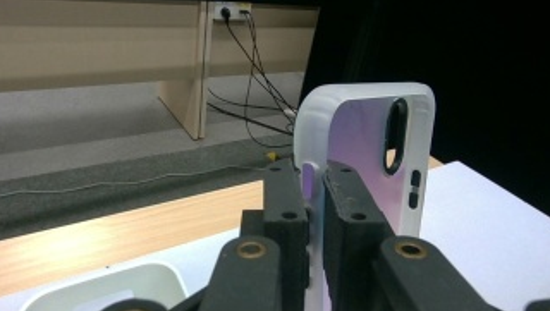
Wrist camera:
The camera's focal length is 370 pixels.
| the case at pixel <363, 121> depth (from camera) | 15.3 cm |
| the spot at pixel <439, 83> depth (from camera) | 119.1 cm |
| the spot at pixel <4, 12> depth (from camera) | 118.5 cm |
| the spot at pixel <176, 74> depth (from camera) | 159.9 cm |
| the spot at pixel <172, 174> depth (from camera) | 156.8 cm |
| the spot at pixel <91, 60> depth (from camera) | 140.3 cm |
